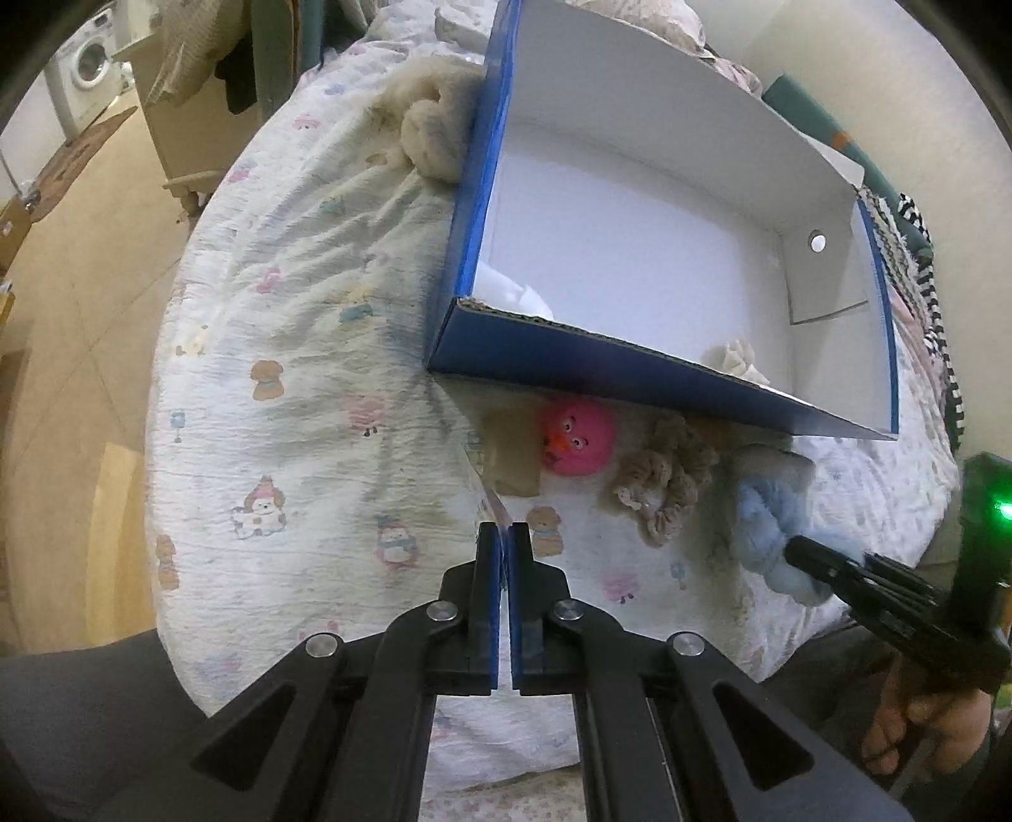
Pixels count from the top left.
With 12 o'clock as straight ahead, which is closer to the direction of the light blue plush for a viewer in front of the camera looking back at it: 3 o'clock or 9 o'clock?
9 o'clock.
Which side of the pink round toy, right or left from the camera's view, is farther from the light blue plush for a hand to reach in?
Left.
